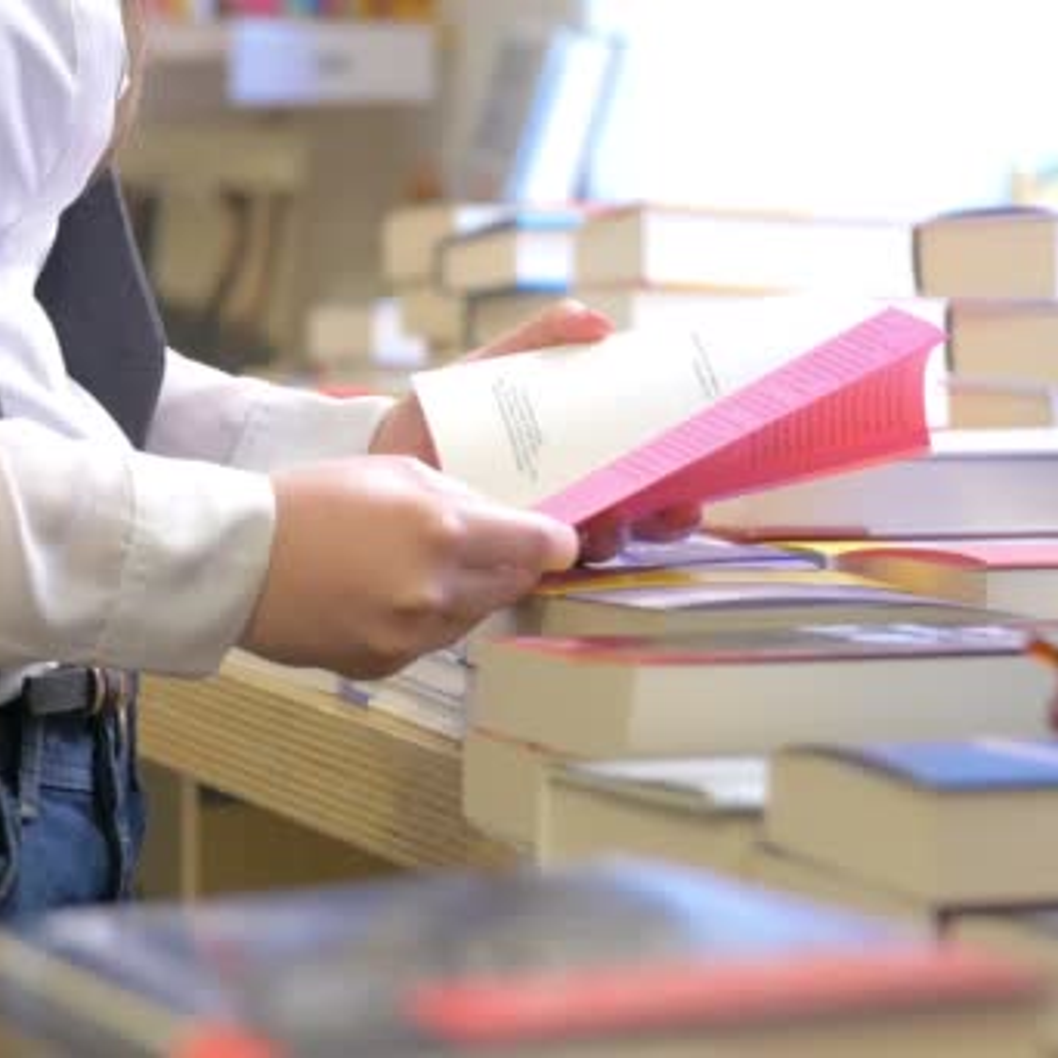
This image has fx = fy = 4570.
Of the open book seen at (688,412) and the white book seen at (799,688), which lies nearer to the camera?
the white book
